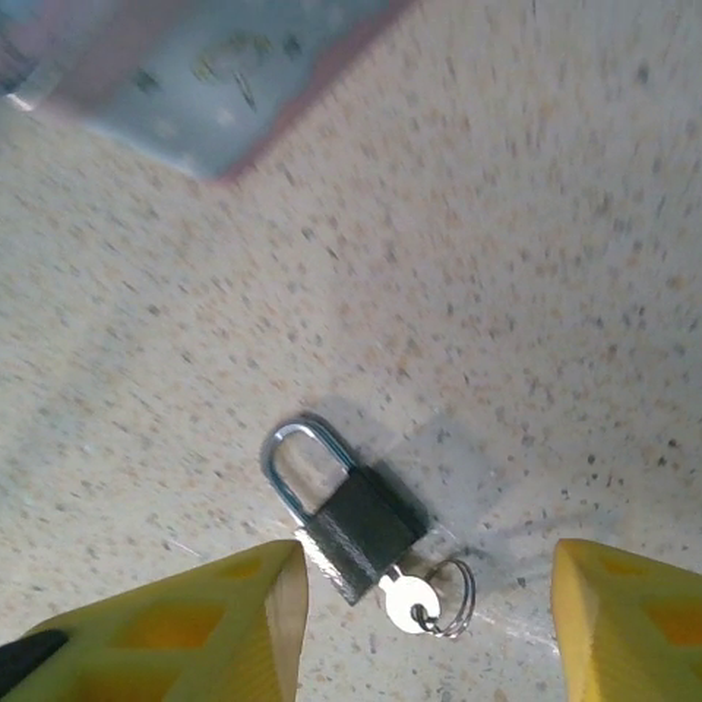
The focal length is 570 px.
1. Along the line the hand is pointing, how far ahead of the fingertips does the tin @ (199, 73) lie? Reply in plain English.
To be level with the tin @ (199, 73), the gripper must still advance 107 millimetres.
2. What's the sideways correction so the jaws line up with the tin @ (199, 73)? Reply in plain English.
To line the gripper up with the tin @ (199, 73), it needs to move 63 millimetres left.
